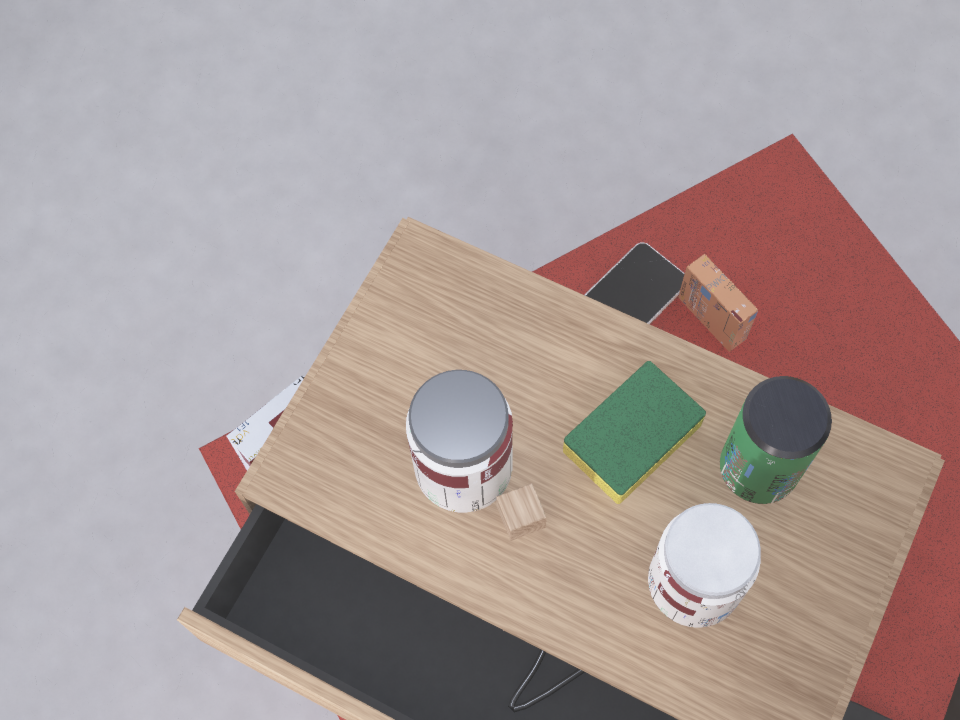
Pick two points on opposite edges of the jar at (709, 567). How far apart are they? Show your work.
Physical size ≈ 7.2 cm
Edge pixels: (658, 545), (751, 585)
Apparent size = √((751 − 658)² + (585 − 545)²) = 101 px
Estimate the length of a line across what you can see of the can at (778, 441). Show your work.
Physical size ≈ 6.3 cm
Edge pixels: (736, 421), (813, 459)
Apparent size = √((813 − 736)² + (459 − 421)²) = 86 px
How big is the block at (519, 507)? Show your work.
Physical size ≈ 3.7 cm
Edge pixels: (513, 491), (530, 533)
Apparent size = √((530 − 513)² + (533 − 491)²) = 45 px
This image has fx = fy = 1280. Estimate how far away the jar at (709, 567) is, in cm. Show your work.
Depth = focal length × physical size / apparent size = 1280 × 7.2 / 101 = 91.2 cm
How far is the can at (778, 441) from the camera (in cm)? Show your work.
Depth = focal length × physical size / apparent size = 1280 × 6.3 / 86 = 93.8 cm
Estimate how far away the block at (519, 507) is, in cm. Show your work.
Depth = focal length × physical size / apparent size = 1280 × 3.7 / 45 = 105.2 cm
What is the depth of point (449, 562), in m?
1.038
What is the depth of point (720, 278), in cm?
138.8
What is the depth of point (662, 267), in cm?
147.2
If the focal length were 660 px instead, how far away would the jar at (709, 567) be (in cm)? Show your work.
Depth = focal length × physical size / apparent size = 660 × 7.2 / 101 = 47.0 cm
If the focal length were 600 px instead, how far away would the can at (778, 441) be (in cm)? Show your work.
Depth = focal length × physical size / apparent size = 600 × 6.3 / 86 = 44.0 cm
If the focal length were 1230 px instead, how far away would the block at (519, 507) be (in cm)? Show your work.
Depth = focal length × physical size / apparent size = 1230 × 3.7 / 45 = 101.1 cm
